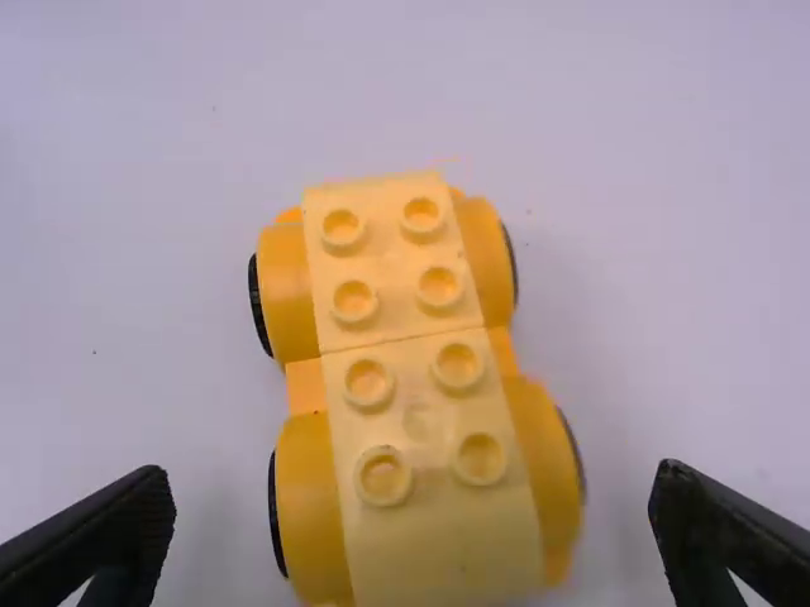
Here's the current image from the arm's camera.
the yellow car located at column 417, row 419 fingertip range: 1.8 cm.
